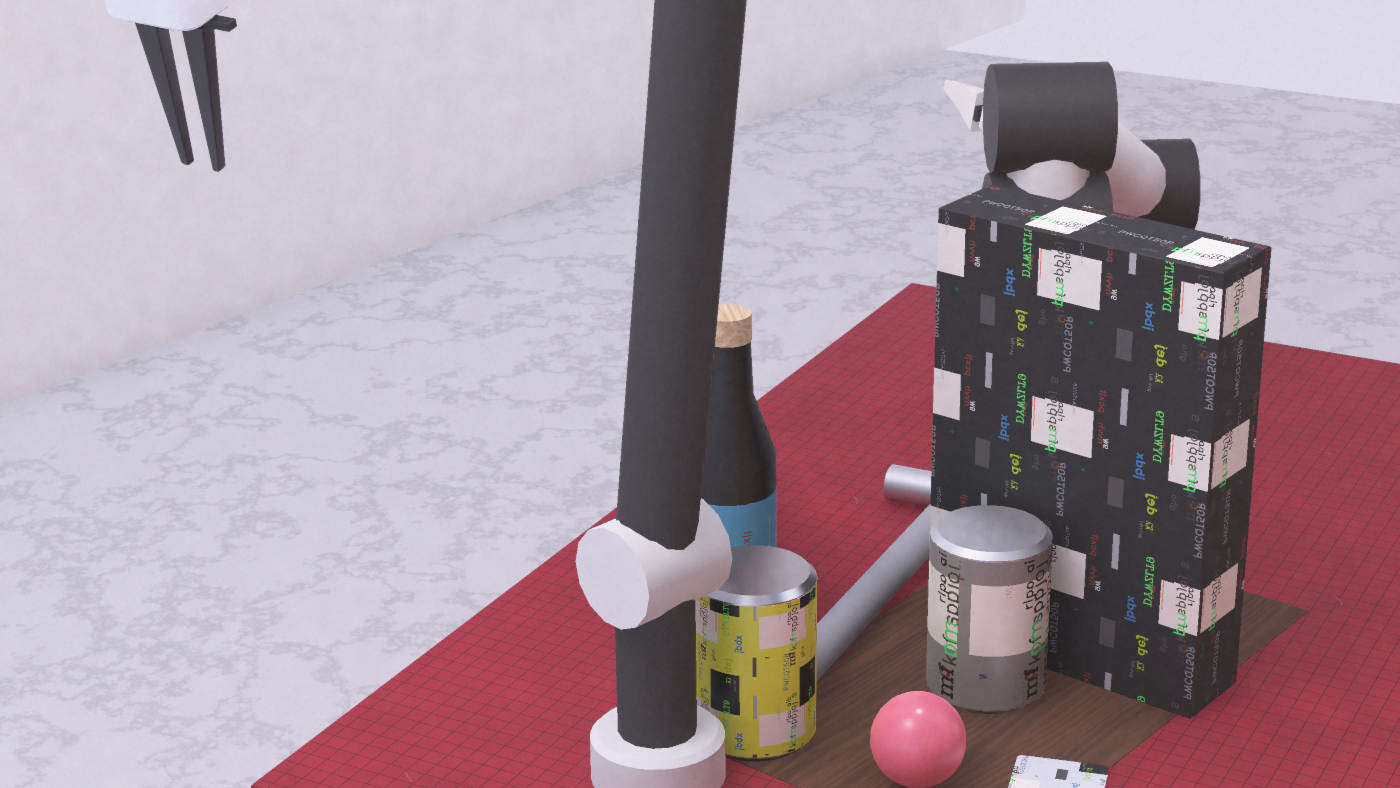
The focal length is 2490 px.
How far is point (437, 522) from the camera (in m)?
3.818
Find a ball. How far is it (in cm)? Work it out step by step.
Pixel: (918, 739)
Opposite edges: (870, 739), (965, 739)
Span in the image = 965 - 870 = 95 px
True span ≈ 5.4 cm
Distance from the camera = focal length · true span / span in the image = 2490 · 5.4 / 95 = 141.5 cm
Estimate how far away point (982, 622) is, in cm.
149.3
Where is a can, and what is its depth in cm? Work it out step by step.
Pixel: (988, 608)
Opposite edges: (983, 713), (993, 505)
Span in the image = √((993 - 983)² + (713 - 505)²) = 208 px
True span ≈ 12.7 cm
Distance from the camera = focal length · true span / span in the image = 2490 · 12.7 / 208 = 152.0 cm
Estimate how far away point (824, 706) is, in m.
1.532
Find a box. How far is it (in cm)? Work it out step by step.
Pixel: (1107, 425)
Opposite edges: (1068, 676), (1106, 210)
Span in the image = √((1106 - 1068)² + (676 - 210)²) = 468 px
True span ≈ 29.6 cm
Distance from the camera = focal length · true span / span in the image = 2490 · 29.6 / 468 = 157.5 cm
